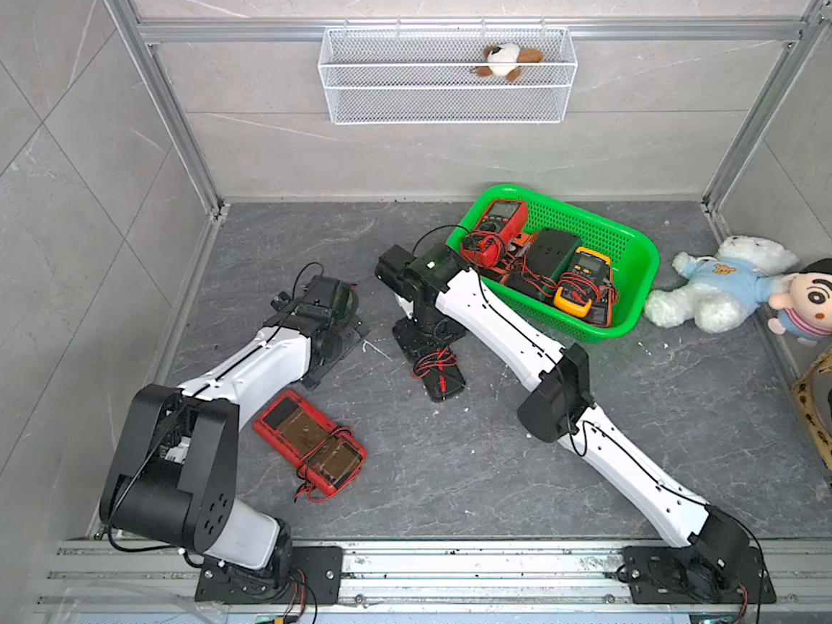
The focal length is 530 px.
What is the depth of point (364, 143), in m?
1.152
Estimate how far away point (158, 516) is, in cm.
44.0
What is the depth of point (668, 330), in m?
1.005
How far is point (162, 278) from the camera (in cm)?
104.8
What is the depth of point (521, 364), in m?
0.687
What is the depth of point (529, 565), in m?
0.762
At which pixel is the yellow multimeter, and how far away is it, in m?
(588, 291), 0.957 m
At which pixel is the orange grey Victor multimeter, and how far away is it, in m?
(604, 299), 0.996 m
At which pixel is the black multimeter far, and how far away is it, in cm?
(549, 251), 103.4 cm
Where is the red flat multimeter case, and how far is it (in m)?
(327, 455), 0.821 m
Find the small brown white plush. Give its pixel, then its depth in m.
(501, 60), 0.882 m
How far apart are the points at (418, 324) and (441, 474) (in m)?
0.244
